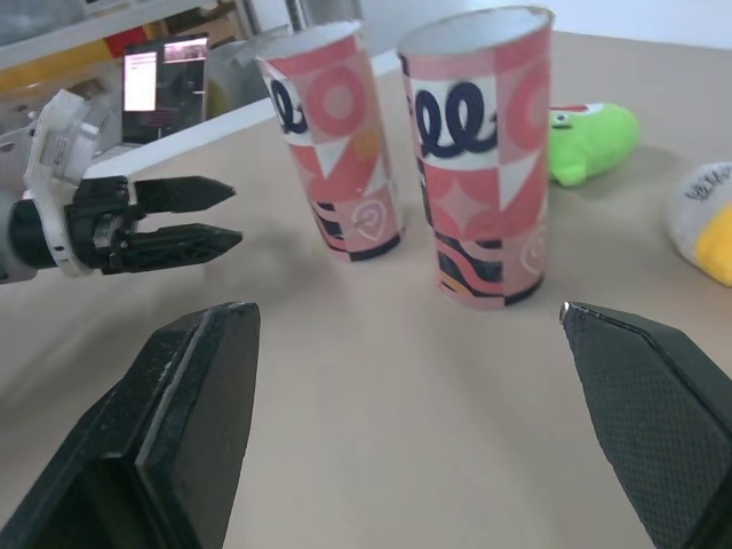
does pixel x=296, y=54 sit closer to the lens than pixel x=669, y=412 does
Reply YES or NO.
NO

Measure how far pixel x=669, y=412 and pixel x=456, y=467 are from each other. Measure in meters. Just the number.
0.145

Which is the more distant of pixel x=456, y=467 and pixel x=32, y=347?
pixel x=32, y=347

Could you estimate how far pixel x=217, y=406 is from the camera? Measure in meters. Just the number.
0.070

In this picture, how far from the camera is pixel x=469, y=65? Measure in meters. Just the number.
0.183

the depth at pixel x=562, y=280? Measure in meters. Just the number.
0.268

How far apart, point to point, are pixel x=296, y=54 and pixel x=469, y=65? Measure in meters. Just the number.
0.108

